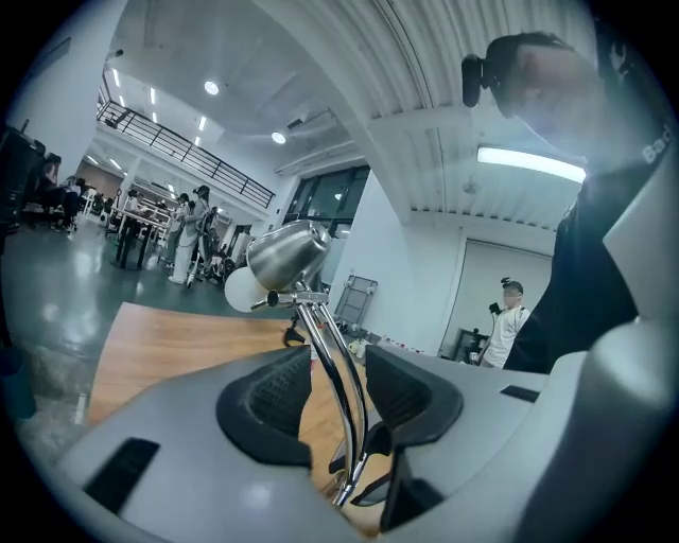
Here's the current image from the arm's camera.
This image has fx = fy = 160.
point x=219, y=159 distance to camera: 4.26 m.
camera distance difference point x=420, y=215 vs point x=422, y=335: 0.47 m.
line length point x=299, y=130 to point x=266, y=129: 1.24 m.
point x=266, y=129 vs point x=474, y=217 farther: Point x=266, y=129.
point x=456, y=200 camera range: 2.06 m.
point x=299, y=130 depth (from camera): 4.08 m.
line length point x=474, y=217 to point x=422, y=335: 2.18 m.
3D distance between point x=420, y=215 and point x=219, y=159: 6.71 m.
